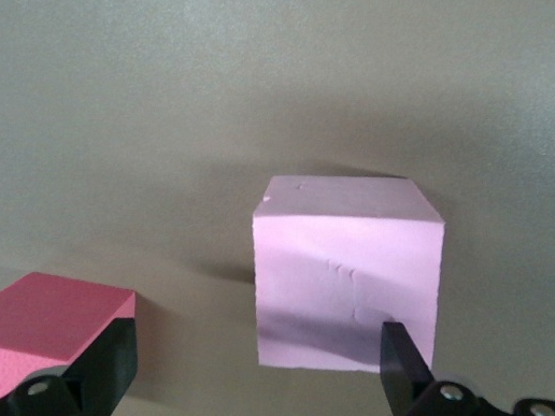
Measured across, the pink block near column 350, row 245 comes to 6 centimetres.
